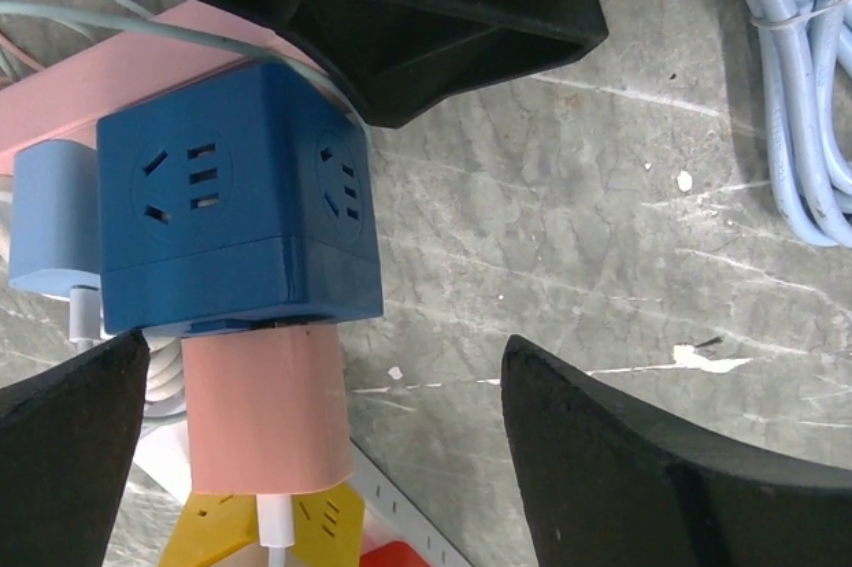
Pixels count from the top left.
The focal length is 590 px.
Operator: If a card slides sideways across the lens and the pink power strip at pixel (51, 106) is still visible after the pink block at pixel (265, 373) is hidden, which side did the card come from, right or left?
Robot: Right
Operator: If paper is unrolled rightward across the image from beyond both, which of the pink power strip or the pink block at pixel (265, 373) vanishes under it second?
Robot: The pink block
